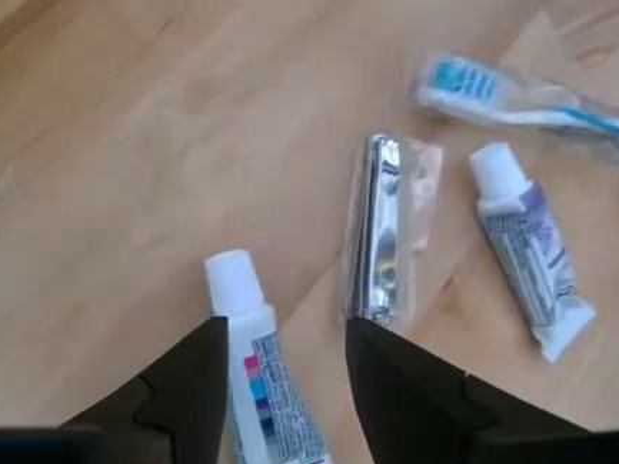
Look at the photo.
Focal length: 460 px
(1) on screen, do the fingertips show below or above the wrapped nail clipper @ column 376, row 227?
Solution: Below.
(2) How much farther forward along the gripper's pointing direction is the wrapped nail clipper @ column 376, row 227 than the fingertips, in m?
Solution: 0.072 metres.
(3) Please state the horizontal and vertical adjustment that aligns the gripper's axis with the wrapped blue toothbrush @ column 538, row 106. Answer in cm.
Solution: Right: 12.4 centimetres, up: 5.0 centimetres.
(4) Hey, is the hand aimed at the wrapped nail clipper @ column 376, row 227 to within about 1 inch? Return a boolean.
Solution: False
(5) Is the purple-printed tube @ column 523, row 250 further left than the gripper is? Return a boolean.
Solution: False
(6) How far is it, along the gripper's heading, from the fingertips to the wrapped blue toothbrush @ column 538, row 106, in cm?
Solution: 12.9 centimetres.
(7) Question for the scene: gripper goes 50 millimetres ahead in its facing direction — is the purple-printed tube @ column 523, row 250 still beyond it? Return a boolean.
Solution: True
